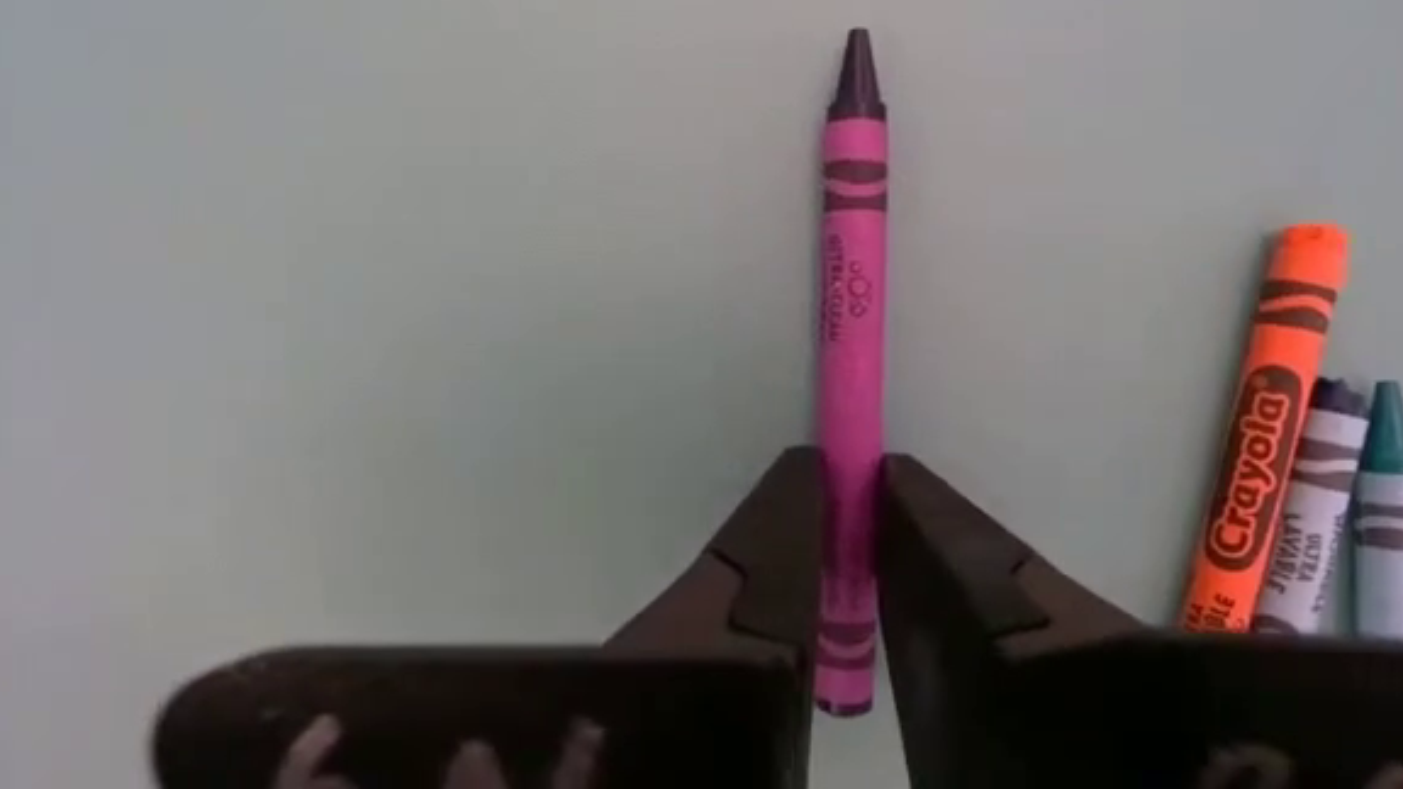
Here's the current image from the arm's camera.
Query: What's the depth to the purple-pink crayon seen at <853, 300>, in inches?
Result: Its depth is about 4.2 inches.
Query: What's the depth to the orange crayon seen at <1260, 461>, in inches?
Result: Its depth is about 4.4 inches.
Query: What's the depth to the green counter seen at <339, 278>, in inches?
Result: Its depth is about 4.3 inches.
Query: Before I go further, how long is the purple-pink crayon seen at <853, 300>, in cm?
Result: 9.4 centimetres.
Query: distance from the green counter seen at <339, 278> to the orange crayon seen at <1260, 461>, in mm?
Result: Around 133 millimetres.
